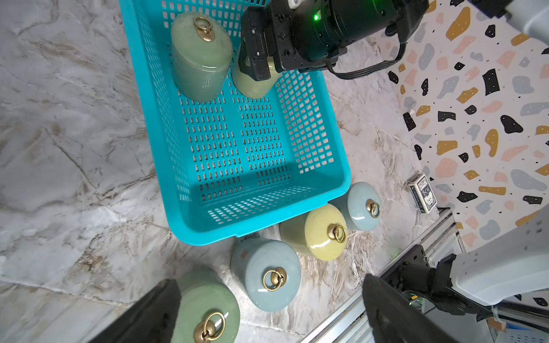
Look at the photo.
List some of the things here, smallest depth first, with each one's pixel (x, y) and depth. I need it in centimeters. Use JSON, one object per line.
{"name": "green ceramic jar", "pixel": [208, 311], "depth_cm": 20.5}
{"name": "blue ceramic jar", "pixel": [269, 271], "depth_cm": 23.6}
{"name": "green ceramic jar", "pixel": [202, 51], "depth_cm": 24.5}
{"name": "blue ceramic jar", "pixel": [360, 207], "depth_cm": 32.4}
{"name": "turquoise plastic basket", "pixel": [233, 164], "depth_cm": 33.2}
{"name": "deck of cards", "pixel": [420, 187], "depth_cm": 53.6}

